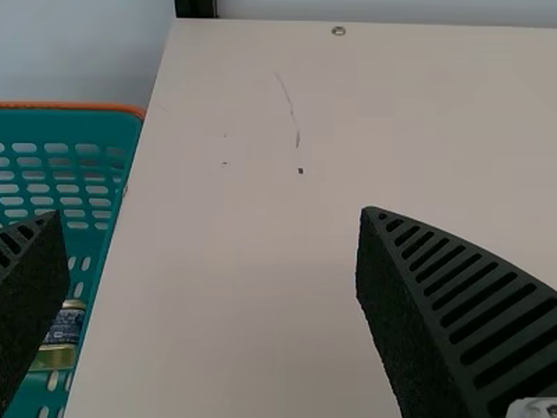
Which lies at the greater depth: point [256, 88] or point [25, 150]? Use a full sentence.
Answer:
Of point [256, 88] and point [25, 150], the camera is farther from point [25, 150].
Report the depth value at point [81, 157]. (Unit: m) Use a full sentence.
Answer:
In this image, the depth of point [81, 157] is roughly 0.561 meters.
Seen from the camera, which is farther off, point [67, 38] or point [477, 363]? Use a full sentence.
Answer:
Seen from the camera, of point [67, 38] and point [477, 363] the further one is point [67, 38].
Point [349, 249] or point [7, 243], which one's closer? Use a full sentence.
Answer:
Of point [7, 243] and point [349, 249], the camera is closer to point [7, 243].
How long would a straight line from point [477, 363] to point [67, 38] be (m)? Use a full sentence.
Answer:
Point [67, 38] lies at a distance from point [477, 363] of about 0.654 meters.
